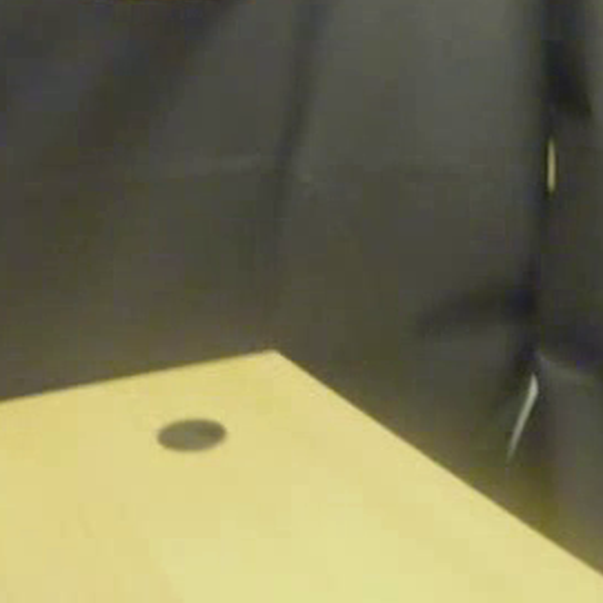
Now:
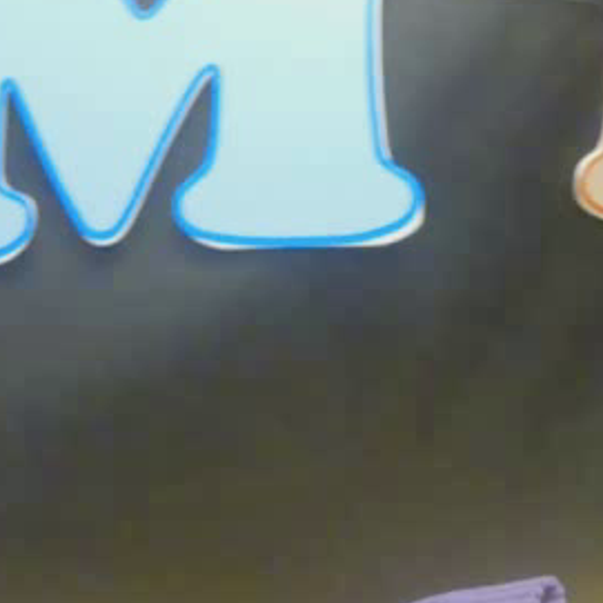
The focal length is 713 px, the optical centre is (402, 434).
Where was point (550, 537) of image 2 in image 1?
[108, 290]
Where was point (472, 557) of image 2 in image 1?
[29, 314]
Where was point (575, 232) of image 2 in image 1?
[94, 11]
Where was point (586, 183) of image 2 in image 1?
out of view
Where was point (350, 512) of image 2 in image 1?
out of view
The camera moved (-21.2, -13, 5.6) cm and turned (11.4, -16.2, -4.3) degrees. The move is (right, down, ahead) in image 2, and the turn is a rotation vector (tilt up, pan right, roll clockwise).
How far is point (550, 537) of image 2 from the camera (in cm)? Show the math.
Match in image 1: (108, 290)
Lens distortion: too large to triangulate
Estimated depth ≈ 56.5 cm
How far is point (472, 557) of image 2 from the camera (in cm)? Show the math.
Match in image 1: (29, 314)
Lens distortion: too large to triangulate
Estimated depth ≈ 54.2 cm
